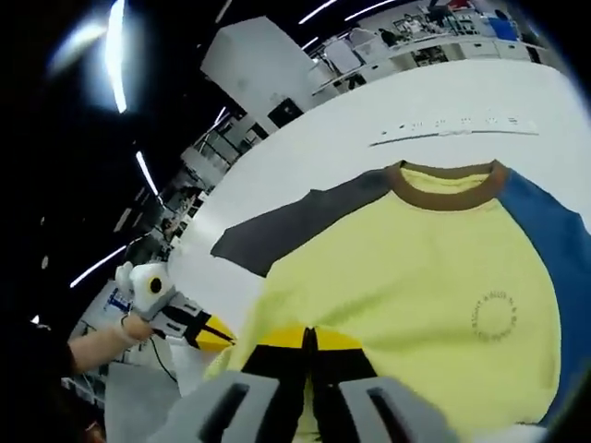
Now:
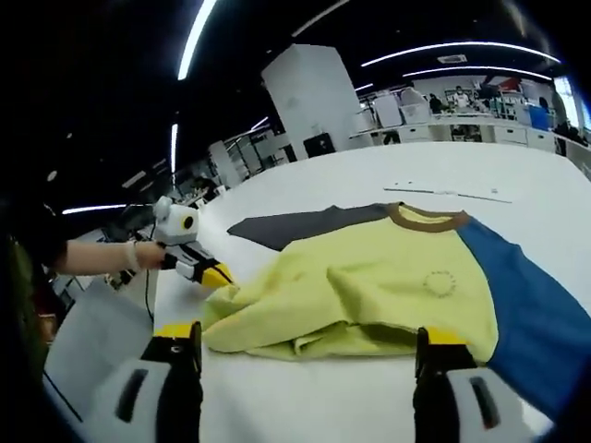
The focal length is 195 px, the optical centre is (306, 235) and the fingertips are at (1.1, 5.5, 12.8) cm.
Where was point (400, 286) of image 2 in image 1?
[440, 334]
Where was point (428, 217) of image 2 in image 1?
[450, 180]
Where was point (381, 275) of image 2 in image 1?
[408, 316]
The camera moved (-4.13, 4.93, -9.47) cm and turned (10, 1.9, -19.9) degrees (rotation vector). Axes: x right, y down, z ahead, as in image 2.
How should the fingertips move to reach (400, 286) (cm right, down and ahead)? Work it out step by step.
In image 1: (440, 334)
Lens distortion: too large to triangulate
Depth ≈ 17.6 cm
Right of the camera ≈ 9.5 cm
Down from the camera ≈ 5.2 cm
From the fingertips = (right, down, depth) - fingertips = (9.5, 5.2, 17.6) - (1.1, 5.5, 12.8) = (8.4, -0.3, 4.8) cm
Would the fingertips close on that exact spot? no
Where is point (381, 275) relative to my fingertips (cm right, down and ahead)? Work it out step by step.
In image 1: (408, 316)
Lens distortion: too large to triangulate
Depth ≈ 19.8 cm
Right of the camera ≈ 8.2 cm
Down from the camera ≈ 4.4 cm
From the fingertips = (right, down, depth) - fingertips = (8.2, 4.4, 19.8) - (1.1, 5.5, 12.8) = (7.1, -1.1, 7.0) cm
Would the fingertips close on that exact spot? no
